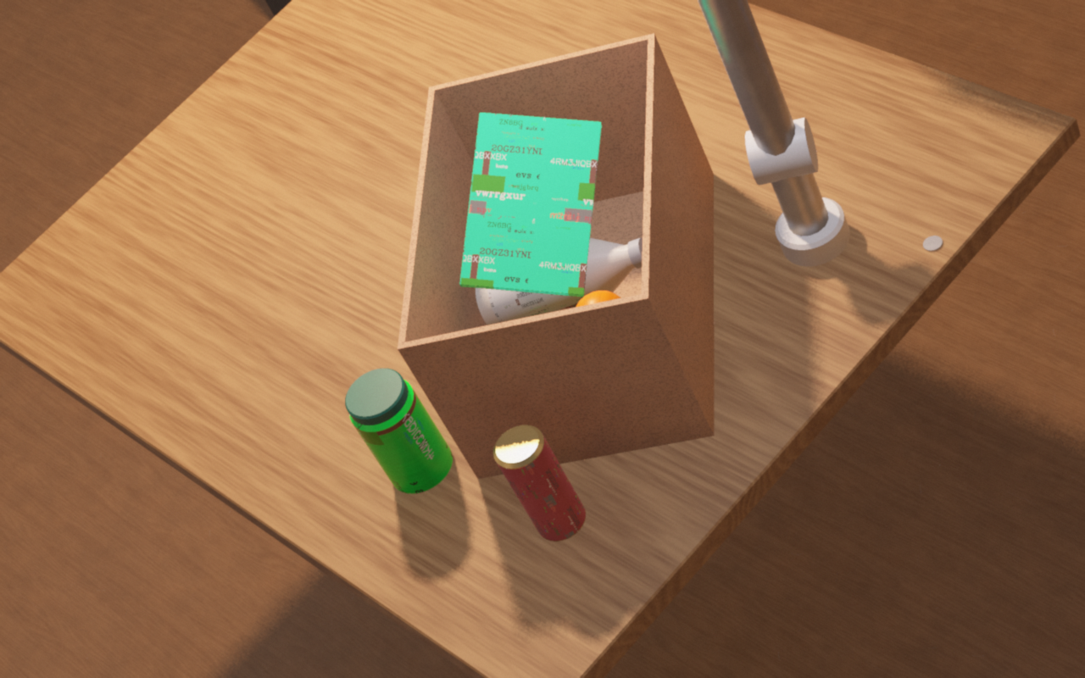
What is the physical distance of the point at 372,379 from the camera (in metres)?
2.303

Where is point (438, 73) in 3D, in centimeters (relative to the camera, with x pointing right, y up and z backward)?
(-13.2, 33.7, -281.5)

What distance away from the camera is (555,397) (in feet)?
7.350

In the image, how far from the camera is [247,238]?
2.736 m

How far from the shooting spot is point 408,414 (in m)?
2.286

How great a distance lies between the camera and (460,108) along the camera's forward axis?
245.6 centimetres

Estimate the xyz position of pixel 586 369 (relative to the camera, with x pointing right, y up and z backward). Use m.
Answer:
(0.043, -0.030, -2.205)

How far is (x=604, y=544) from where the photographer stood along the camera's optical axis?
2234 mm

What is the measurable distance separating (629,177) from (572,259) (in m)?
0.255

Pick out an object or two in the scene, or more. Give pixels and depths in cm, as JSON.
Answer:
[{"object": "book", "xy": [531, 204], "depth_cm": 231.8}, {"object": "coin", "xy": [932, 243], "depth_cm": 233.7}]

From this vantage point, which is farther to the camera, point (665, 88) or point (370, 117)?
point (370, 117)

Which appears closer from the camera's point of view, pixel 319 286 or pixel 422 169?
pixel 422 169

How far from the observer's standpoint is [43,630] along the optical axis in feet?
11.523

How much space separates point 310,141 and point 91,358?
1.287 ft

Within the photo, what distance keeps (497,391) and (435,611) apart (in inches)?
9.15

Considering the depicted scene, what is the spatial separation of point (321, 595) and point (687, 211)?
1231 millimetres

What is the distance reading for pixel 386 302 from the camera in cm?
257.4
